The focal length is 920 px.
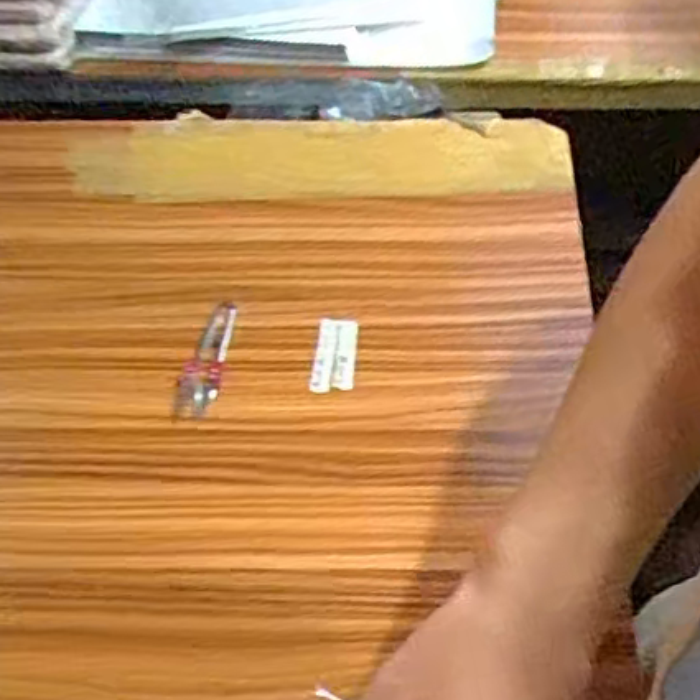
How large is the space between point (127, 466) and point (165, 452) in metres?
0.025

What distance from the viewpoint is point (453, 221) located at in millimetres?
710

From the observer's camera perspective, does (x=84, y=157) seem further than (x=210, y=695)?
Yes

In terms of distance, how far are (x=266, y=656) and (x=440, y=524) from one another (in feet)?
0.415

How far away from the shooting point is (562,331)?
0.637 m

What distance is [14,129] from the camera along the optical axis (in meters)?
0.795

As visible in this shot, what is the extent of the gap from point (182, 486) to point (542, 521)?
255 millimetres

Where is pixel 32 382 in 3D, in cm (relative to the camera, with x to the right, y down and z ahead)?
(-21.1, 2.3, 62.5)

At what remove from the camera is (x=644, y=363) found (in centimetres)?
39.8

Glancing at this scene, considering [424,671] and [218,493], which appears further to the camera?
[218,493]

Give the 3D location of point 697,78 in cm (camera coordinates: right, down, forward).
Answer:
(31.7, -24.7, 84.1)

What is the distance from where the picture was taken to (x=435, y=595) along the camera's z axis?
20.06 inches

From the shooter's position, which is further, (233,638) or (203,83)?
(203,83)

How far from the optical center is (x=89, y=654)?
0.497 m

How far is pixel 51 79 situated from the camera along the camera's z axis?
867mm

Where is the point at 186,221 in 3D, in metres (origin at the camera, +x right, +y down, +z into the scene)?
(-0.124, -0.098, 0.722)

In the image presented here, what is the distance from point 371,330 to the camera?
64.3cm

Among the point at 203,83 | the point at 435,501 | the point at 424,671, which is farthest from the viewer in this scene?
the point at 203,83

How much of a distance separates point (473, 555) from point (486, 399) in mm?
116

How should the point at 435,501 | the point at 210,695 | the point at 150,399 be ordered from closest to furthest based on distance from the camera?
1. the point at 210,695
2. the point at 435,501
3. the point at 150,399

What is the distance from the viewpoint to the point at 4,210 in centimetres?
73.8

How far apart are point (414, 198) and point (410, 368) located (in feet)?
0.542

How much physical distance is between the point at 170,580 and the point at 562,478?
246 mm
